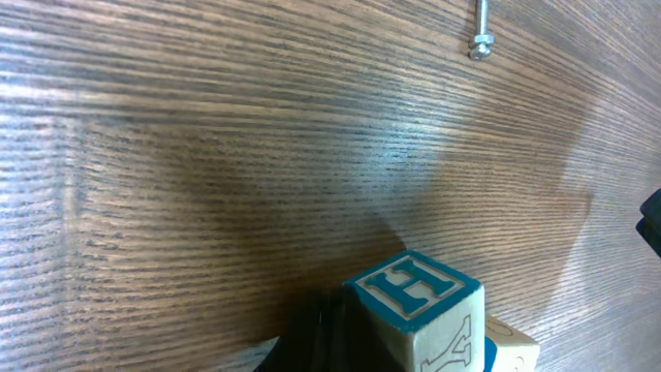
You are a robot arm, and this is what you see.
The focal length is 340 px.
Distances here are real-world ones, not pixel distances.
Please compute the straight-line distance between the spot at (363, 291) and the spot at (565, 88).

~14cm

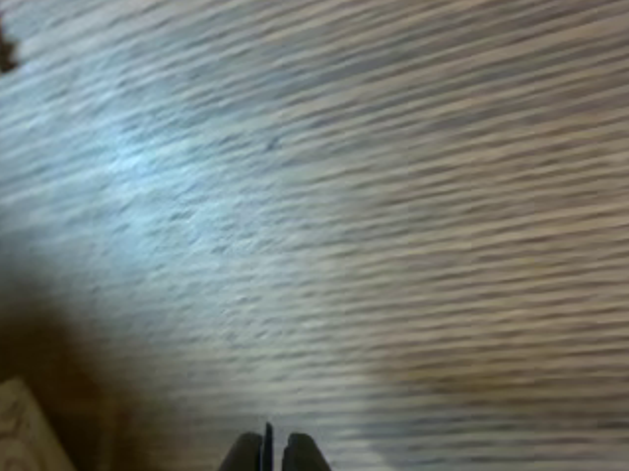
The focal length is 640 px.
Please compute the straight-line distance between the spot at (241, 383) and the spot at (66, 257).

~5cm

